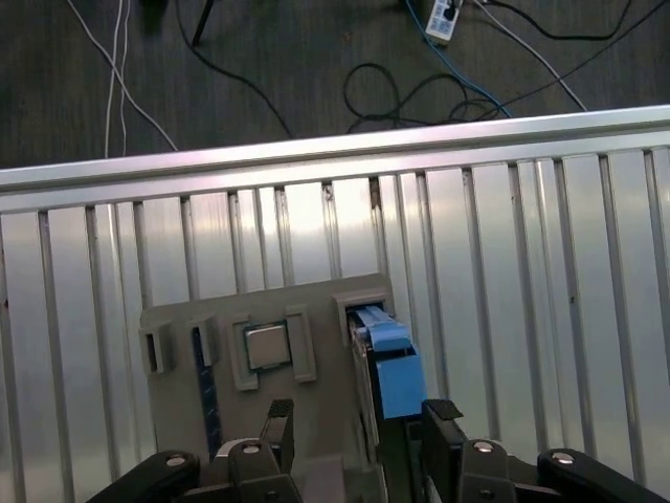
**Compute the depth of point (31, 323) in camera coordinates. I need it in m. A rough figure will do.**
around 0.34 m

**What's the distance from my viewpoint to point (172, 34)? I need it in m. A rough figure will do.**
around 1.19 m

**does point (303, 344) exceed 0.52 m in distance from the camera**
no

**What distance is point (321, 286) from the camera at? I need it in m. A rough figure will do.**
around 0.34 m

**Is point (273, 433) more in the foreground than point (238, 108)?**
yes

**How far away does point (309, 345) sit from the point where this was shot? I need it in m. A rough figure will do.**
around 0.33 m

